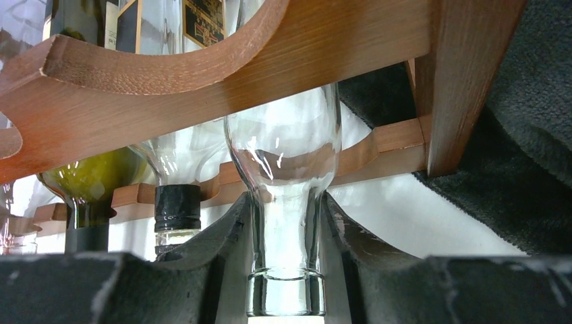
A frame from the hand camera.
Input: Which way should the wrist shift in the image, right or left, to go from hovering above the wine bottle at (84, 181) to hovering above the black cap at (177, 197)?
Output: right
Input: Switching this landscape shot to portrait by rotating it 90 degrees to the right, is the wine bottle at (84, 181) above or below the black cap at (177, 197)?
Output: above
